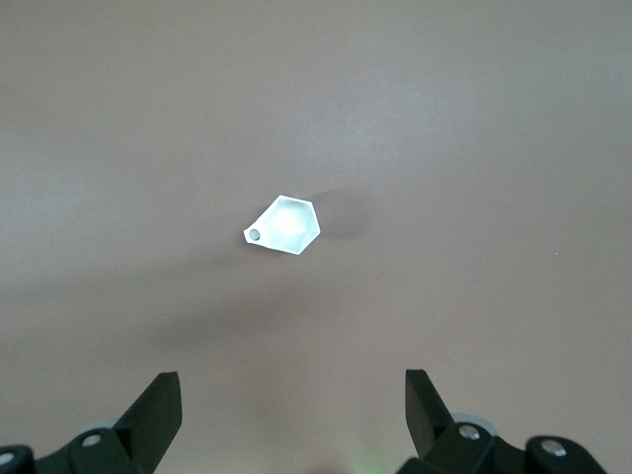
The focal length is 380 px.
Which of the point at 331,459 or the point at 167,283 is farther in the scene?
the point at 331,459

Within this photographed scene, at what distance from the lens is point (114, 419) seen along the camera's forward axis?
689 mm

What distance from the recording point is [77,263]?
2.118 ft

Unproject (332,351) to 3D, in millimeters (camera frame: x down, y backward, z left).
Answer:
(197, -667, -24)

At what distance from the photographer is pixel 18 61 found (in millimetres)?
597

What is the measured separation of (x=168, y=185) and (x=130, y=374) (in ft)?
1.136

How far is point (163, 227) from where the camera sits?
2.086 feet

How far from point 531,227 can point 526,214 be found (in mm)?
24

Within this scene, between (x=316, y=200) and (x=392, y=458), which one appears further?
(x=392, y=458)

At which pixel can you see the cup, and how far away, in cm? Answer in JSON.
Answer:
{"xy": [285, 225], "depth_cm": 62.9}

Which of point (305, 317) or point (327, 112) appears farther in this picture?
point (305, 317)

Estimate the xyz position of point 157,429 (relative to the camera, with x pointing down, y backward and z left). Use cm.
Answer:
(6.5, -12.9, 5.5)

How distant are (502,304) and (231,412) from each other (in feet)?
1.685

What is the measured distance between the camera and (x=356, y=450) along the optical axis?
0.697m

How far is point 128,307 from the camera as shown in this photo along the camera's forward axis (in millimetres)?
657

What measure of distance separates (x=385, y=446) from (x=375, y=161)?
1.682 feet

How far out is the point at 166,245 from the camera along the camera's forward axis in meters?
0.640

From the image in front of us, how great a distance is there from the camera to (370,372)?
0.673 m
